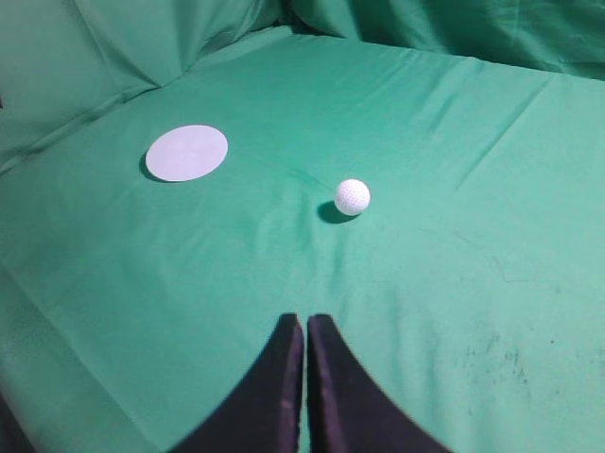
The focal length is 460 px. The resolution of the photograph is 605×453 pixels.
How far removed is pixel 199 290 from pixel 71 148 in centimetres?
44.5

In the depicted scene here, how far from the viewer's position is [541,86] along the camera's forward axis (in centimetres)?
65.1

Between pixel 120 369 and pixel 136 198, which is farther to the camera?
pixel 136 198

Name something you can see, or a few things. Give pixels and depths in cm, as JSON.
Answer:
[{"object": "plate", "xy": [188, 152], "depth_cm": 68.9}, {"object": "ball", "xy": [352, 196], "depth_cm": 51.1}]

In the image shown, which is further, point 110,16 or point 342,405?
point 110,16

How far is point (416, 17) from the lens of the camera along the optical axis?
31.97 inches

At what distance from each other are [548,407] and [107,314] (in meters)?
0.42

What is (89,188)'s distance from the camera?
0.68 metres

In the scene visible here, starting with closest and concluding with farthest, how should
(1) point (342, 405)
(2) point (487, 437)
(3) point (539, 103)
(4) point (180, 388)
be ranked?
(1) point (342, 405) < (2) point (487, 437) < (4) point (180, 388) < (3) point (539, 103)

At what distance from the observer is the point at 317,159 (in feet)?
2.08

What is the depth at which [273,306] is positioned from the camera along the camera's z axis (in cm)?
46.1

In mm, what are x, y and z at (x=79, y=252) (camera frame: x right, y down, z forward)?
(-277, 53, 576)

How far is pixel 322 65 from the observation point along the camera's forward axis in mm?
841

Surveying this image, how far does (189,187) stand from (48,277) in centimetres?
20.1

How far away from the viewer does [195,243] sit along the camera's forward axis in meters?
0.55

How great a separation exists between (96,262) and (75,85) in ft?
1.24

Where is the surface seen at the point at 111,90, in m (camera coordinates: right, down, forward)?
(-0.345, -0.213, 0.832)

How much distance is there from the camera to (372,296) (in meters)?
0.45
